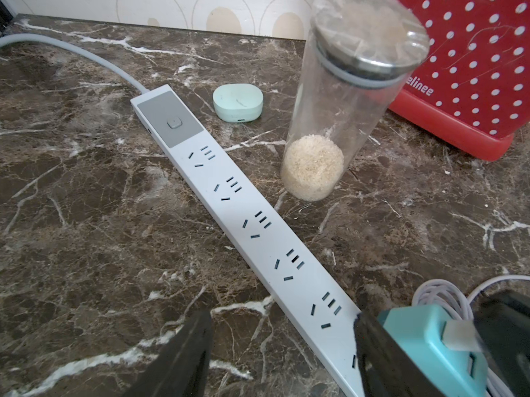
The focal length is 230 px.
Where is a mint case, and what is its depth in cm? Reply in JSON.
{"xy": [237, 102], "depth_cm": 26.1}
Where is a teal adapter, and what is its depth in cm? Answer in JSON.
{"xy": [426, 340], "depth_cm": 11.5}
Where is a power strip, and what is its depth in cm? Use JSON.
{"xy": [241, 221], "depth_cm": 19.5}
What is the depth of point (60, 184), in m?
0.219
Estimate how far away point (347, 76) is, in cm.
12.1
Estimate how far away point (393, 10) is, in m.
0.134
